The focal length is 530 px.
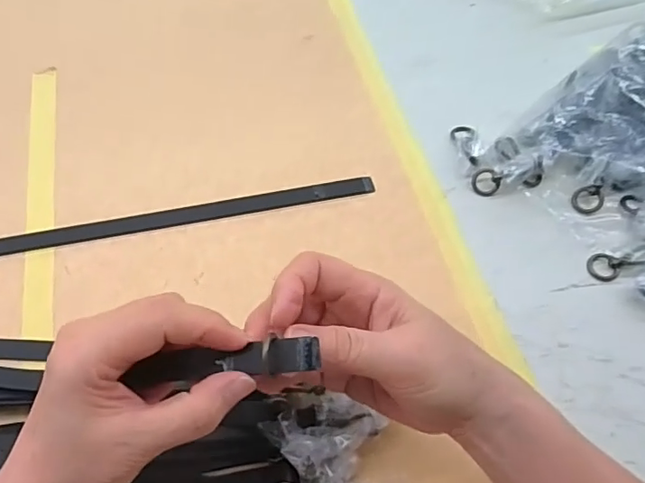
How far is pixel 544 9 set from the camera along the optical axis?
1.963ft

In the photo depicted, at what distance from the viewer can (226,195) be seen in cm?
45.2

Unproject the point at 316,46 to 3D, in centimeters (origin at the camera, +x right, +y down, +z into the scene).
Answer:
(-0.9, -19.7, 54.6)

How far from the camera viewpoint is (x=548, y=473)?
298 mm

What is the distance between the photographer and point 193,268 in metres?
0.421

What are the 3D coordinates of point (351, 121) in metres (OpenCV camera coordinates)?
(0.024, -0.112, 0.505)

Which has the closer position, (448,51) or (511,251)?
(511,251)

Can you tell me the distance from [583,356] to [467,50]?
319 millimetres

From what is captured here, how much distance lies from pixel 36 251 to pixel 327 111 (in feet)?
0.954

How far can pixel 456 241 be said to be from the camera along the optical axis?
1.475ft

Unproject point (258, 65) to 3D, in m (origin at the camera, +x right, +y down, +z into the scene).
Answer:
(-0.066, -0.177, 0.533)

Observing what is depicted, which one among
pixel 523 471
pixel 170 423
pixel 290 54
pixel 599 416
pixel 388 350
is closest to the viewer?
pixel 170 423

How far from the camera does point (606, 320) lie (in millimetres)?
429

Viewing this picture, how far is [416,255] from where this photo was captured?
1.468 feet

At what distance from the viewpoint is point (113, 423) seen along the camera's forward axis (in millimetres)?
228

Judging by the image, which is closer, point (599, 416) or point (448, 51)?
point (599, 416)

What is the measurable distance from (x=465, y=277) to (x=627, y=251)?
0.126m

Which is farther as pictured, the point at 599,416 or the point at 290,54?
the point at 290,54

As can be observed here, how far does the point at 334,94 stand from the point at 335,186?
10.7 cm

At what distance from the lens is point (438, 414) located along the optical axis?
29.4 cm

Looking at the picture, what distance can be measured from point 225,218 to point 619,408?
32.0 centimetres

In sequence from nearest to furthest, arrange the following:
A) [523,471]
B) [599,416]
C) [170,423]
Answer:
[170,423] < [523,471] < [599,416]

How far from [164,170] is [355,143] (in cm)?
17.4
